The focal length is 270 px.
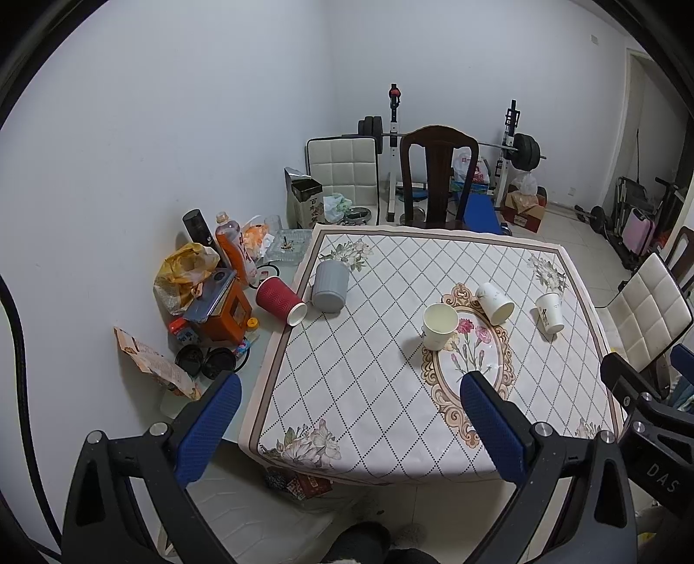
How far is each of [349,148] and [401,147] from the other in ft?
1.080

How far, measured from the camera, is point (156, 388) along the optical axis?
51.4cm

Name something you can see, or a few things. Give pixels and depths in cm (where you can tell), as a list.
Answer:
- grey cup [331, 286]: 61.5 cm
- black flask [198, 230]: 58.9 cm
- patterned tablecloth [347, 391]: 52.2 cm
- dark wooden chair [438, 174]: 127.2 cm
- orange box [226, 313]: 55.6 cm
- glass ashtray [286, 247]

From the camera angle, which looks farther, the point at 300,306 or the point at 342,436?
the point at 300,306

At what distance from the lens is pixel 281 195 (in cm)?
122.0

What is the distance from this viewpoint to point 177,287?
563 millimetres

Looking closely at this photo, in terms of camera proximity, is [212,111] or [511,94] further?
[511,94]

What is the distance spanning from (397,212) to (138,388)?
226.2 centimetres

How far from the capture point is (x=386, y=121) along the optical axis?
1994mm

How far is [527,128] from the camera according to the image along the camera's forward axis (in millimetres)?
1721

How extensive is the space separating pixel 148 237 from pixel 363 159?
1252 mm

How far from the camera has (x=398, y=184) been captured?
248.4 cm

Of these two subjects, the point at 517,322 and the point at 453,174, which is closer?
the point at 517,322

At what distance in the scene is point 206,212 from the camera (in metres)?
0.697

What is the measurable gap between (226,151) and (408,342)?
2.656 ft

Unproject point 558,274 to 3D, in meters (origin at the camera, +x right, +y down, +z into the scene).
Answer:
(0.693, -0.060, 0.676)

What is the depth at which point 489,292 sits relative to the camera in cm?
58.7

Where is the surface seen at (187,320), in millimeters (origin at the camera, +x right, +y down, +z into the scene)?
(-400, 70, 570)
